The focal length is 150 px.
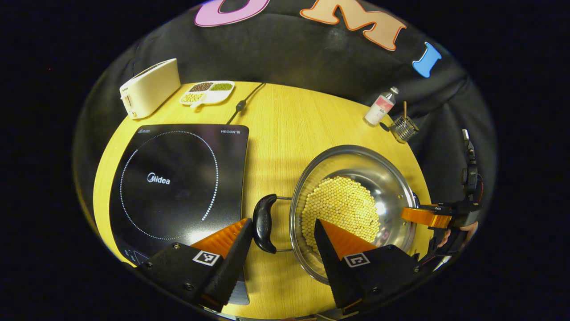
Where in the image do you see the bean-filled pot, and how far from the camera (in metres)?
(354, 209), 0.236 metres

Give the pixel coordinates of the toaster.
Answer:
(149, 88)

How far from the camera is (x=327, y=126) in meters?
0.371

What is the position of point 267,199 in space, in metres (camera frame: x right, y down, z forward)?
(-0.020, 0.048, 0.158)

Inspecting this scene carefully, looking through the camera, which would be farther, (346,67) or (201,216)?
(346,67)

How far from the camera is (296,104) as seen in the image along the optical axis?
394 millimetres

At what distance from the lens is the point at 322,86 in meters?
0.452

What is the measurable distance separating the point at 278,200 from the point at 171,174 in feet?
0.586

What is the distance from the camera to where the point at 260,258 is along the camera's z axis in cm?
17.2

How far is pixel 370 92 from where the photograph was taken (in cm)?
45.7

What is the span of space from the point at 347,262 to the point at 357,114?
541 millimetres

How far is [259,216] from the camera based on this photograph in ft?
0.464

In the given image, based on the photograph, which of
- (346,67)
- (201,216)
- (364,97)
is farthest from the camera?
(364,97)

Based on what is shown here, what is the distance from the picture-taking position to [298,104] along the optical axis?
1.299 feet

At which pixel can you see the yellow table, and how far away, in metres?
(285, 129), 0.326 metres

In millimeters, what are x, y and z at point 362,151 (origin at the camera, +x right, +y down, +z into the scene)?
(137, -22, 226)

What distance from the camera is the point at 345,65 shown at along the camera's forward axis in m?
0.348

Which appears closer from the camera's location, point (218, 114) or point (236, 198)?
point (236, 198)

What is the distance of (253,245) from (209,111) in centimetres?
35.3

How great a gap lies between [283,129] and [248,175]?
6.07 inches

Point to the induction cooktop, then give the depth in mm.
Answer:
[178, 178], 160 mm
